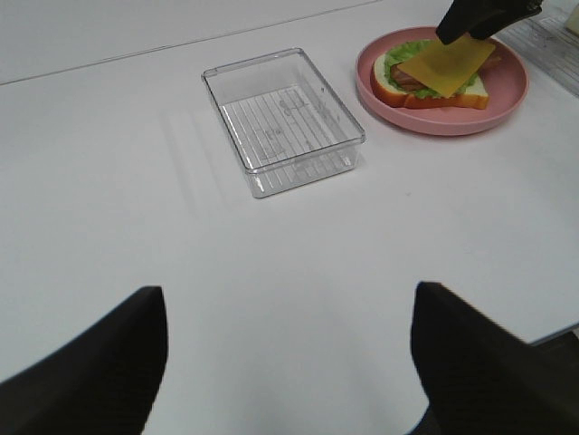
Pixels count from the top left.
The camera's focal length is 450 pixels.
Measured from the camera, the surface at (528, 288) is 0.394 m away.
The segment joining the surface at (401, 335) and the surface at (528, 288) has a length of 0.124 m.
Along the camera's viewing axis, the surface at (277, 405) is 0.337 m out.
